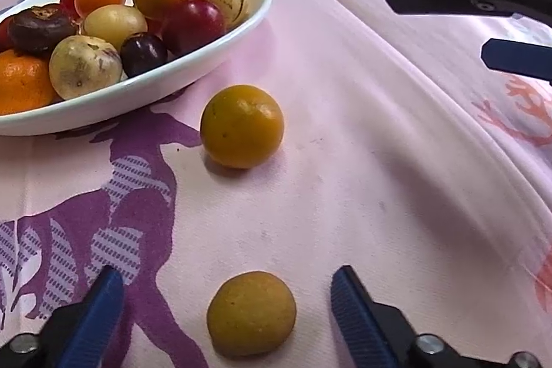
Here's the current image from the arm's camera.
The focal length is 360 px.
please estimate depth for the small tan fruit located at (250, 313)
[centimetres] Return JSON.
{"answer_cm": 10}
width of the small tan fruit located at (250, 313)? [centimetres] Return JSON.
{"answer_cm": 3}
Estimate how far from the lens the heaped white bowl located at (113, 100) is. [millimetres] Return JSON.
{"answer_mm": 161}
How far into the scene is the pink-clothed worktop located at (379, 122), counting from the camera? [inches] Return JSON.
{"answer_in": 7}
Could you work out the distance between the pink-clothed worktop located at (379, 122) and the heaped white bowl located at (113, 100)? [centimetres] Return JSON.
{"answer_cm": 14}
